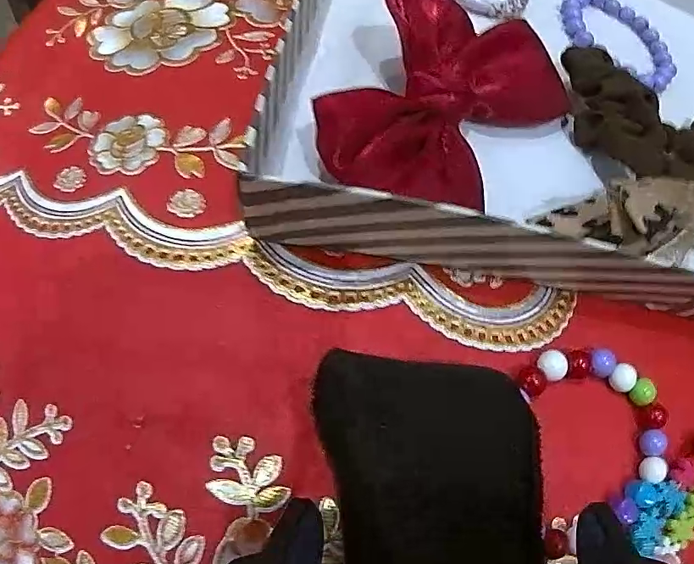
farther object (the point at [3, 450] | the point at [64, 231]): The point at [64, 231].
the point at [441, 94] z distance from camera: 6.5 inches.
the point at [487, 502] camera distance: 4.2 inches.
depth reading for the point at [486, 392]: 4.8 inches.
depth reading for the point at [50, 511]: 5.1 inches.
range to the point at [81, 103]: 7.2 inches.
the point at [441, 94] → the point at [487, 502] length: 5.0 inches.
